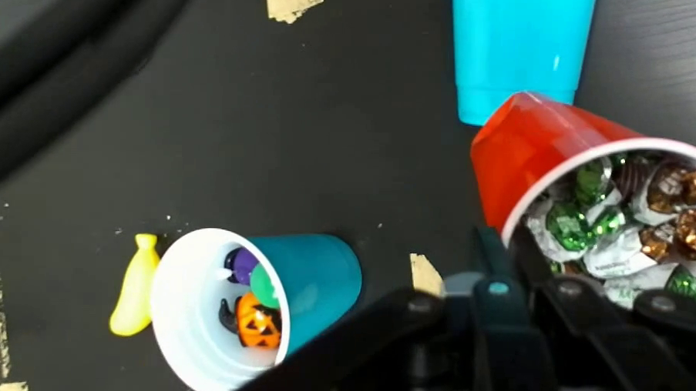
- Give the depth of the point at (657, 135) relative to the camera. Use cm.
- 31.1 centimeters.
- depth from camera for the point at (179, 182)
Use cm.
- 49.6 centimeters from the camera.
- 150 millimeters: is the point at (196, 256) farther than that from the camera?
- Yes.
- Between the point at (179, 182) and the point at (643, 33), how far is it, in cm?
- I get 37.1 centimeters.
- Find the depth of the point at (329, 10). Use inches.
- Approximately 16.2 inches.
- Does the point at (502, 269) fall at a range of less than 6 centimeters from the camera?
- No.
